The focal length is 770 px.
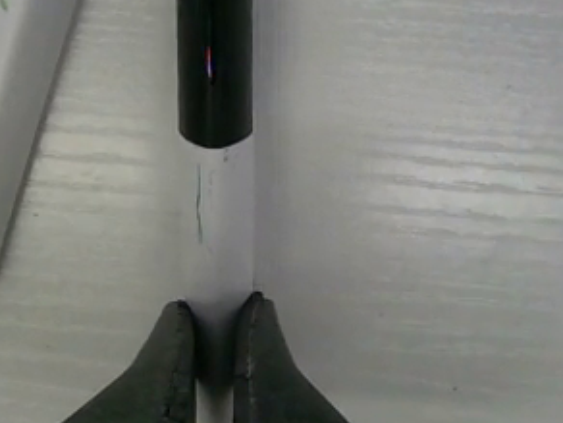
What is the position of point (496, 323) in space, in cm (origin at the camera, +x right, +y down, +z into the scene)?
(4.5, 2.3, 16.1)

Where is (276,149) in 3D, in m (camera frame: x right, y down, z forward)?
(-0.001, -0.012, 0.146)

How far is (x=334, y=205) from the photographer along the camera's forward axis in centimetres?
15.1

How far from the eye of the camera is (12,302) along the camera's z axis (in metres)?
0.16

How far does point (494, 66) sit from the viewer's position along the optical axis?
0.467 feet

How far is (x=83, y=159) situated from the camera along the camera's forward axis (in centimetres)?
14.6

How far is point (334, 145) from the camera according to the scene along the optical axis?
5.78 inches

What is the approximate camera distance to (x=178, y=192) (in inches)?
5.84

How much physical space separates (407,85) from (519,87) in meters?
0.02

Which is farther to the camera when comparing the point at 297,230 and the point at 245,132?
the point at 297,230

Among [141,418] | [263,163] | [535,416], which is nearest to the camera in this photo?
[141,418]

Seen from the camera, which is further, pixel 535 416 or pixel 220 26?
pixel 535 416

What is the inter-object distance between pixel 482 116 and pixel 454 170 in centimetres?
1.2

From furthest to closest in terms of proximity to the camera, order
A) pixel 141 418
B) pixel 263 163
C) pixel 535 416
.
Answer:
pixel 535 416 → pixel 263 163 → pixel 141 418

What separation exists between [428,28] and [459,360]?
7.0 centimetres

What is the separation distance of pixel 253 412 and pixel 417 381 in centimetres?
8.2

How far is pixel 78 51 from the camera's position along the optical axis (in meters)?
0.14

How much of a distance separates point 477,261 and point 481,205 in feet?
0.04

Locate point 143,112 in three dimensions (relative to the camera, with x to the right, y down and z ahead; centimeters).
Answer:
(-2.6, -1.8, 14.3)

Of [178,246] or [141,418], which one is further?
[178,246]

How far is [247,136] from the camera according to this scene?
0.436 feet

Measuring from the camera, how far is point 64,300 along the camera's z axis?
0.512ft

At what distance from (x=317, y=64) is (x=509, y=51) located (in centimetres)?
3.5
